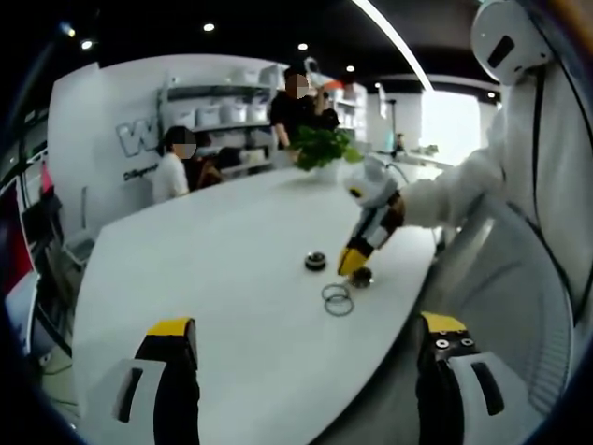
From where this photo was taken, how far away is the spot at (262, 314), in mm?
Looks like 275 millimetres.

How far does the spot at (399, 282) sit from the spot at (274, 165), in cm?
Estimated: 138.1 centimetres.

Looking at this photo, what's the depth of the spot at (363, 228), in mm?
Close to 331 millimetres.

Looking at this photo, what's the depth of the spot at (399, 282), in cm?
31.0 centimetres.

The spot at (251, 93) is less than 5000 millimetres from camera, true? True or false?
true

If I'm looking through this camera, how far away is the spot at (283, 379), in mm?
Somewhere near 177 millimetres.

